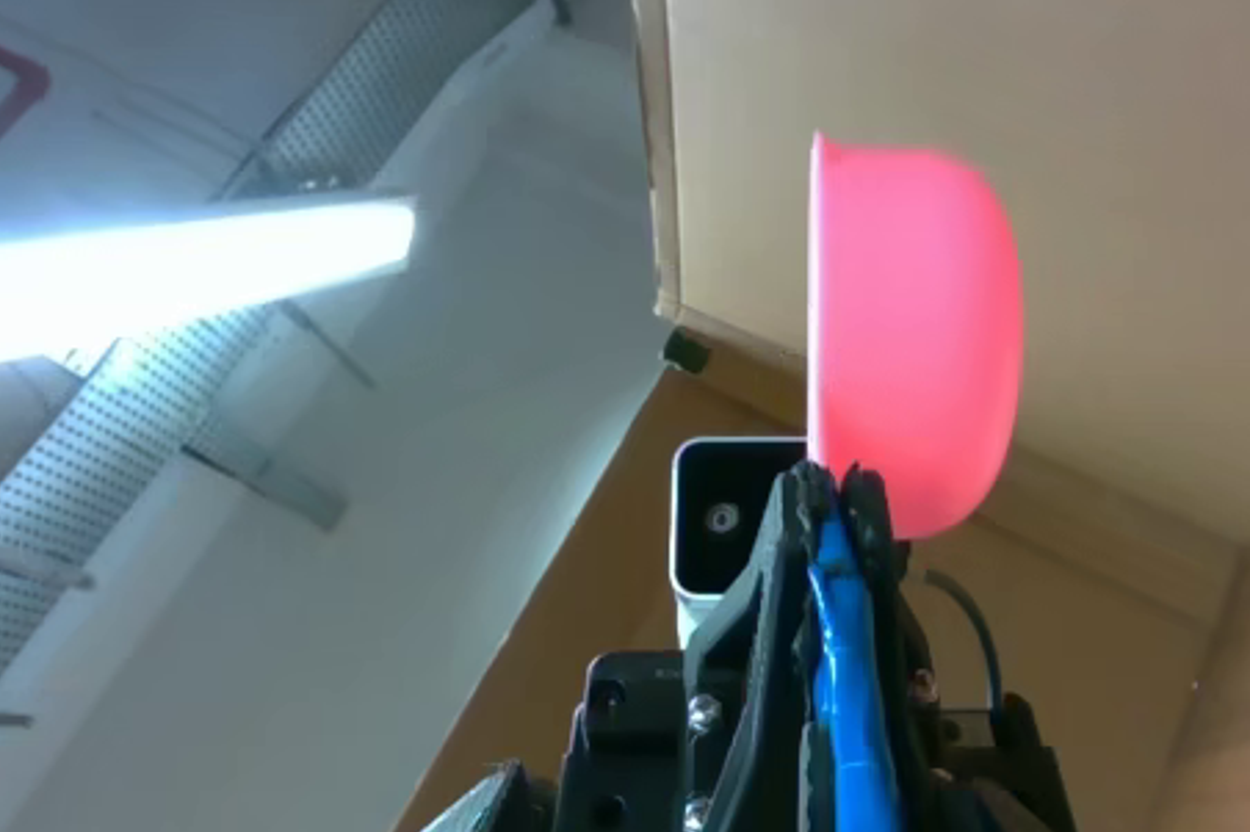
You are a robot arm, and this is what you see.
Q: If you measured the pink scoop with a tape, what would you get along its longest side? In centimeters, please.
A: 6.1 cm
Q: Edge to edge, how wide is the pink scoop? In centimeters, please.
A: 3.4 cm
